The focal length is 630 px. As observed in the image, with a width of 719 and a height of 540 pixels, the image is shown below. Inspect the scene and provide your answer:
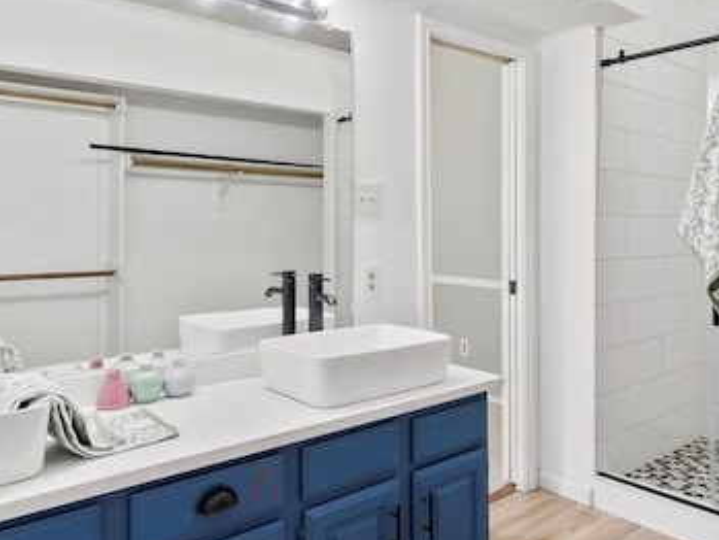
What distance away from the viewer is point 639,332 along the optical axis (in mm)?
3085

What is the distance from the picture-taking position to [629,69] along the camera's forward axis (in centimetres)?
290

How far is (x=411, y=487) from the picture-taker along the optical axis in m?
1.90

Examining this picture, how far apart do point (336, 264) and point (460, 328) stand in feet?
7.41

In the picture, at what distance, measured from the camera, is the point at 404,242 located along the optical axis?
258cm

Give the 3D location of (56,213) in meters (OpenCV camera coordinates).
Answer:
(-0.80, -0.16, 1.81)

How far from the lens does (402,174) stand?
100.0 inches

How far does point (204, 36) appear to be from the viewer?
204 centimetres

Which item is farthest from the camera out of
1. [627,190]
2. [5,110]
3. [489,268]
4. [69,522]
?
[489,268]

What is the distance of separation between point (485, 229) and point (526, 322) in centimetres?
132

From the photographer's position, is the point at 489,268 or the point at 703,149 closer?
the point at 703,149

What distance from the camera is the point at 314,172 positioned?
2.28m

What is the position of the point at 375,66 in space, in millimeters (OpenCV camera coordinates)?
(71, -792, 2426)

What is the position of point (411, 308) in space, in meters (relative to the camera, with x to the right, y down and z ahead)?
(0.22, 0.15, 2.62)

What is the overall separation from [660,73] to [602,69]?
49 cm

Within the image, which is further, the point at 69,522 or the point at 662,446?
the point at 662,446

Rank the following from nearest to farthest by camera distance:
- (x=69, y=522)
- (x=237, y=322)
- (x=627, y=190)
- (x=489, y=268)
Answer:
1. (x=69, y=522)
2. (x=237, y=322)
3. (x=627, y=190)
4. (x=489, y=268)

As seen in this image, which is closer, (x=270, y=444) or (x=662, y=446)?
(x=270, y=444)

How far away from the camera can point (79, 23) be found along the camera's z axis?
6.03ft

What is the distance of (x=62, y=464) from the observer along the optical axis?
1458 millimetres

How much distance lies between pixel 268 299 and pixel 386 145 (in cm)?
77

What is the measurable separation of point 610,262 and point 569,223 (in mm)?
277

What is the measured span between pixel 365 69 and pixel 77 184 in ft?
3.63
